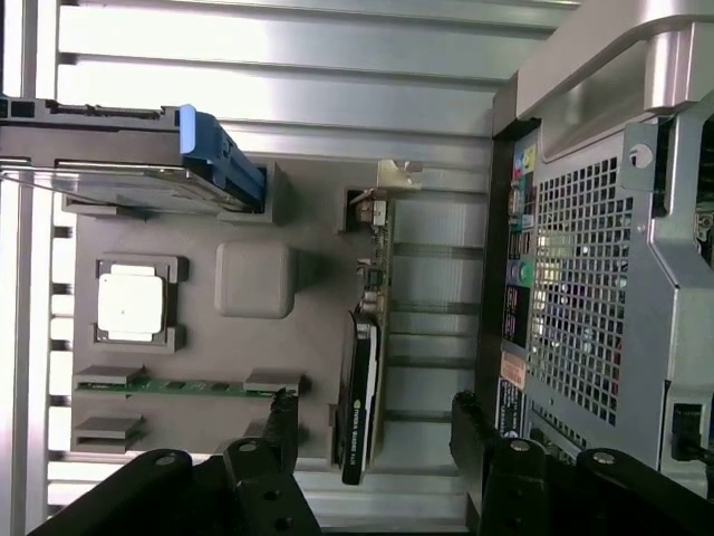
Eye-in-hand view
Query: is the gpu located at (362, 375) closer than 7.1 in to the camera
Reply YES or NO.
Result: NO
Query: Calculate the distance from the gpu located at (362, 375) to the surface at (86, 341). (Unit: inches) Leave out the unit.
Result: 7.9
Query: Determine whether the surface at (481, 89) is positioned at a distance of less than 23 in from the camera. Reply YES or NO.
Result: YES
